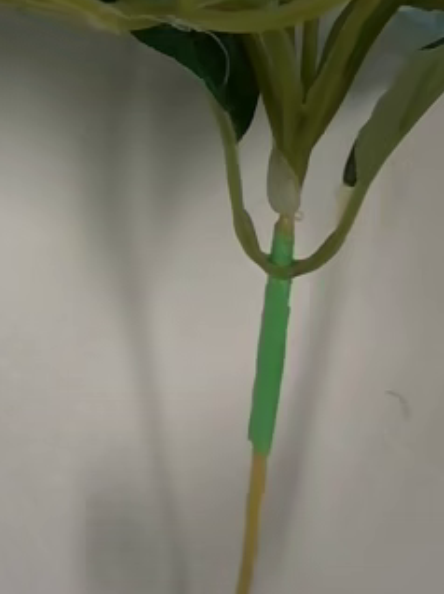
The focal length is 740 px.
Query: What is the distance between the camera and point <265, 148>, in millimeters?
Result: Around 145 mm
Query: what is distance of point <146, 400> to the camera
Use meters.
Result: Around 0.155 m
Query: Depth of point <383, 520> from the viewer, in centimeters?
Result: Around 16.6 cm
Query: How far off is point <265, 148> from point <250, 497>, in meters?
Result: Around 0.075 m
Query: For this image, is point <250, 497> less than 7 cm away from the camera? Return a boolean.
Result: False
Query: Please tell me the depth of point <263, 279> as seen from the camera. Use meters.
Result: Around 0.151 m
